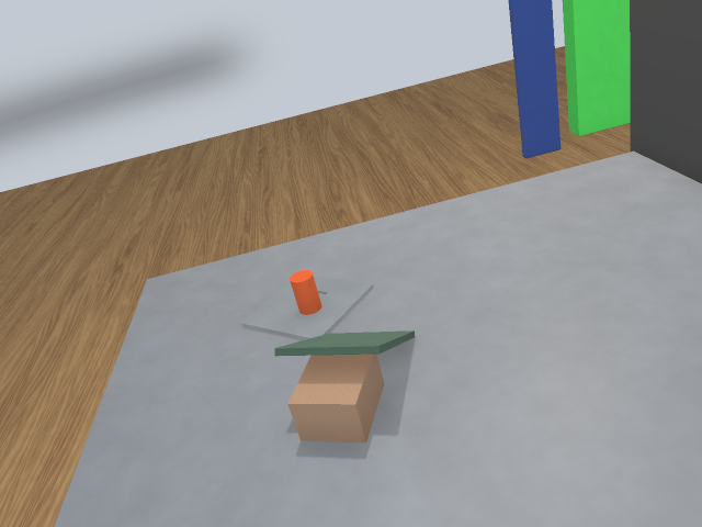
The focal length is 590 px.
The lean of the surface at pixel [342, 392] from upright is 90 degrees.
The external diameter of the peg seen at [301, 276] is 4 cm.
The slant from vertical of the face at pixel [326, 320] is 89 degrees.
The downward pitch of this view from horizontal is 27 degrees.
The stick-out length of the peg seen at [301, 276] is 6 cm.
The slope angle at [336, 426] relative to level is 90 degrees.
